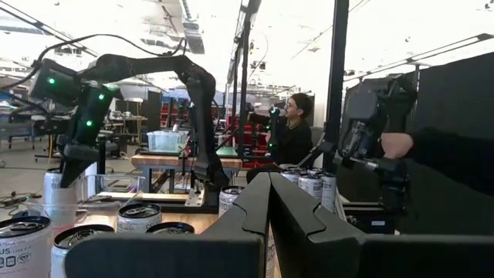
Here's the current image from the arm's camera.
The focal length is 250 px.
the soda can at [140, 215] sideways distance from gripper (mm):
left: 153
sideways offset of the dark can at [164, 227] from fingertips (mm):
left: 113
remaining stroke from the gripper tips to the dark can at [164, 227] (mm):
149
